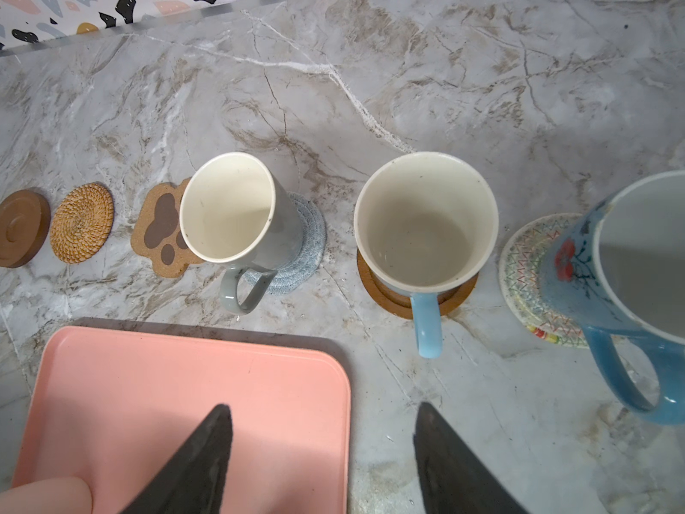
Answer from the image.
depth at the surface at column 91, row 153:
16 inches
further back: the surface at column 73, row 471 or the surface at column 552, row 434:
The surface at column 73, row 471
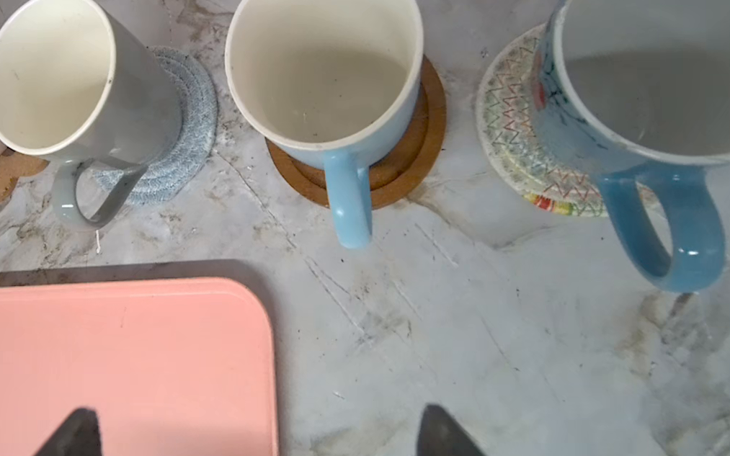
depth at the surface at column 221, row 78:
12 inches
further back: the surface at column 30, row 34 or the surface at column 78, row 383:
The surface at column 78, row 383
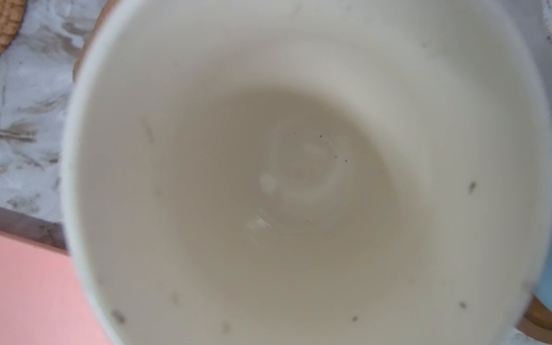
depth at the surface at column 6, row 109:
8 inches
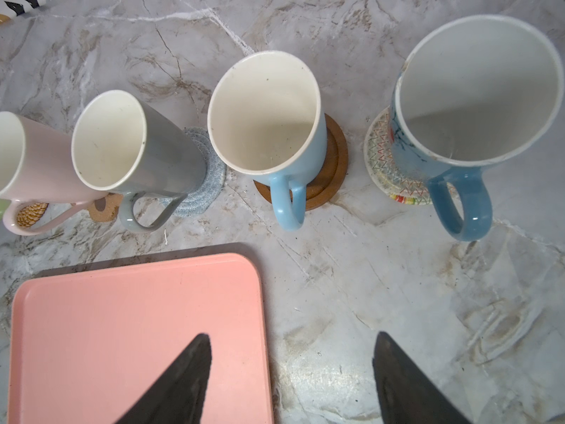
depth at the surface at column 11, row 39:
18 inches
